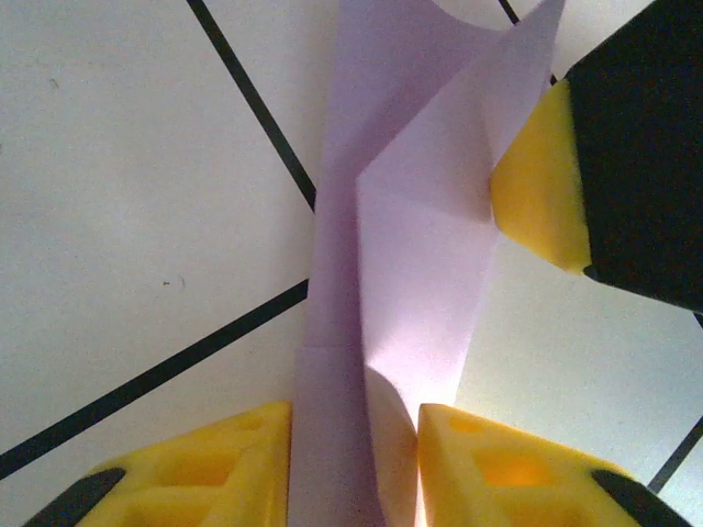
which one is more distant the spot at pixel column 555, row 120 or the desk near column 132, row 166 Of the spot at pixel column 555, row 120 and the desk near column 132, row 166, the one with the larger depth is the desk near column 132, row 166.
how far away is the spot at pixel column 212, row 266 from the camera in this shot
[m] The spot at pixel column 212, row 266 sits 0.098 metres from the camera.
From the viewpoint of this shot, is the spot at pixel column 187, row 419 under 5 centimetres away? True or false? false
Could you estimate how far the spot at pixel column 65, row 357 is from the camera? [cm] The estimated depth of the spot at pixel column 65, row 357 from the camera is 8.5 centimetres.
